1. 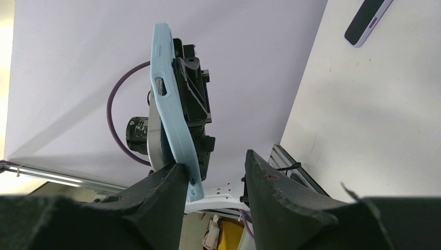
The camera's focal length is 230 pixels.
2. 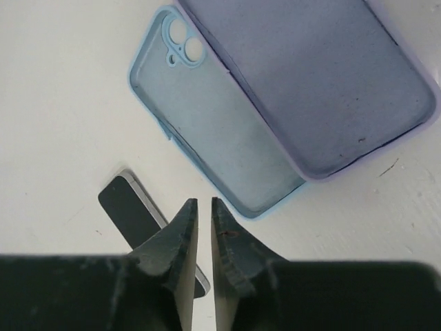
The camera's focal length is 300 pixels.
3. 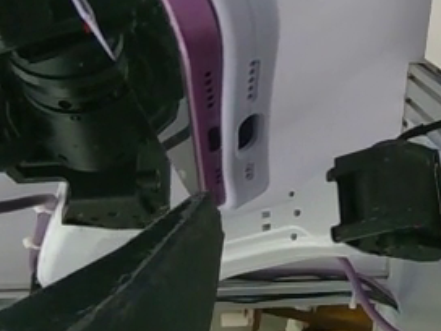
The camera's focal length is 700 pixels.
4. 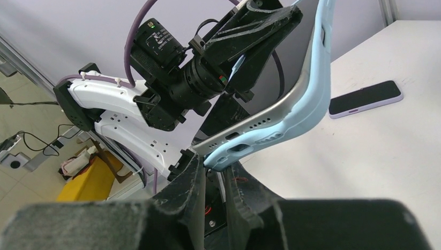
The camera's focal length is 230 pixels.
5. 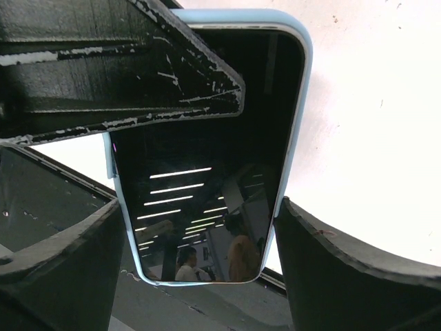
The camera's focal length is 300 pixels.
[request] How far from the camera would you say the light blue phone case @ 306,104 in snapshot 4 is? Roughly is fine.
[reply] 82 millimetres
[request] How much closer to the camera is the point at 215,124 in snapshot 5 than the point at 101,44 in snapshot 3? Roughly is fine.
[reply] 177 millimetres
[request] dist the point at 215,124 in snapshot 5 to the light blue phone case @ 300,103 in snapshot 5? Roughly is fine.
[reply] 35 millimetres
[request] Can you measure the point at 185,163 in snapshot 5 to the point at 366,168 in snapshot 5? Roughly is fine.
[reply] 176 millimetres
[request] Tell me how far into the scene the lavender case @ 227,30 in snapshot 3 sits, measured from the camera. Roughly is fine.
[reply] 122 millimetres
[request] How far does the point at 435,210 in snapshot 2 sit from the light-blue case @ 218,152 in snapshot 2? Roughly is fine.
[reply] 133 millimetres
